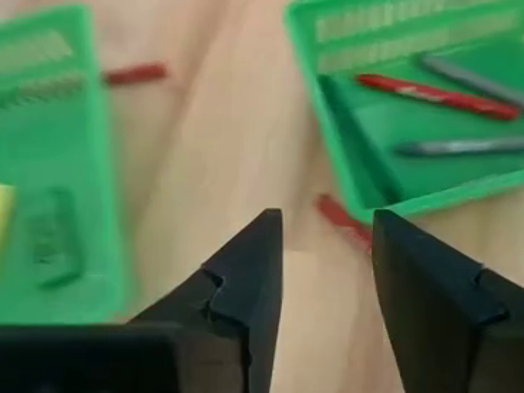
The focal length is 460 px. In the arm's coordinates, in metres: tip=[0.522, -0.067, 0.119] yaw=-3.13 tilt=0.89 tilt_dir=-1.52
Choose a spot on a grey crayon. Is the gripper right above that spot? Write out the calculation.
Grey crayon: pixel (436, 64)
Where the gripper would land: (320, 317)
Error right in the image ≈ 0.070 m
Error up in the image ≈ 0.132 m
Image right, in the arm's axes = (cos(yaw), sin(yaw)) = (cos(-3.13), sin(-3.13)) = (-1.000, -0.012)
Image up, in the arm's axes = (-sin(yaw), cos(yaw)) = (0.012, -1.000)
Move = error right × image right + error up × image up = 0.070 × (-1.000, -0.012) + 0.132 × (0.012, -1.000) = (-0.068, -0.133) m
Goal = tip + move = (0.522, -0.067) + (-0.068, -0.133) = (0.454, -0.200) m
Length of the move = √((-0.068)² + (-0.133)²) = 0.149 m
Lined up (within 0.02 m)? 0.149 ≥ 0.02, so no
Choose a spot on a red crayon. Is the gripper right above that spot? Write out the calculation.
Red crayon: pixel (410, 88)
Where the gripper would land: (320, 317)
Error right in the image ≈ 0.052 m
Error up in the image ≈ 0.116 m
Image right, in the arm's axes = (cos(yaw), sin(yaw)) = (cos(-3.13), sin(-3.13)) = (-1.000, -0.012)
Image up, in the arm's axes = (-sin(yaw), cos(yaw)) = (0.012, -1.000)
Move = error right × image right + error up × image up = 0.052 × (-1.000, -0.012) + 0.116 × (0.012, -1.000) = (-0.051, -0.117) m
Goal = tip + move = (0.522, -0.067) + (-0.051, -0.117) = (0.471, -0.184) m
Length of the move = √((-0.051)² + (-0.117)²) = 0.128 m
Lined up (within 0.02 m)? 0.128 ≥ 0.02, so no
